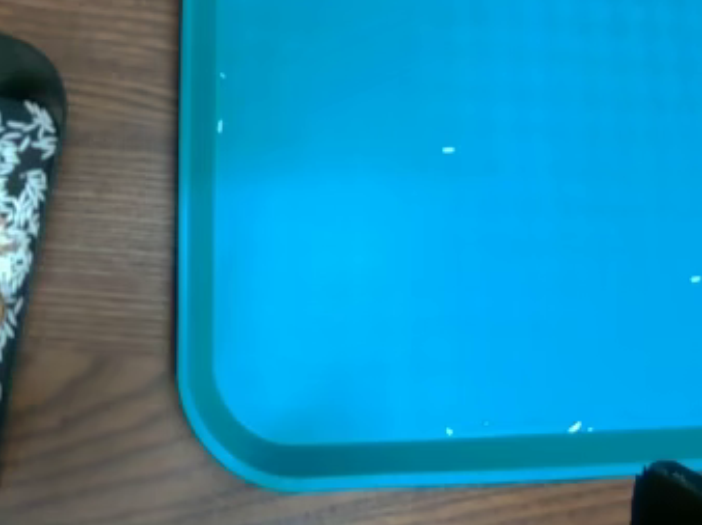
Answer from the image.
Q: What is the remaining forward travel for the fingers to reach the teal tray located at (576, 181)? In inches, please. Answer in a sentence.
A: Depth-wise, along the approach, the teal tray located at (576, 181) lies in front of the fingers by 9 in.
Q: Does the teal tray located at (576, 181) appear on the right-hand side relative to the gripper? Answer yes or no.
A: Yes
